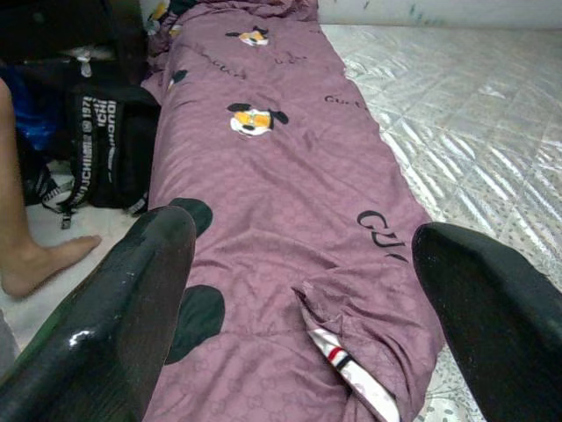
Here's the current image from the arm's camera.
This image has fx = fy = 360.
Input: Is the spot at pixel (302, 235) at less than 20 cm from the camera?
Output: No
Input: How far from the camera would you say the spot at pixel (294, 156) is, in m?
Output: 0.652 m
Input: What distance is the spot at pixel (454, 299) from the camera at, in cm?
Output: 8.1 cm
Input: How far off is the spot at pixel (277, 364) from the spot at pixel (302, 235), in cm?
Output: 18.8 cm
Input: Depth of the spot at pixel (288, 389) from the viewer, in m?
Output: 0.349 m
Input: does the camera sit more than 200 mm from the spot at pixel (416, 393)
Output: Yes
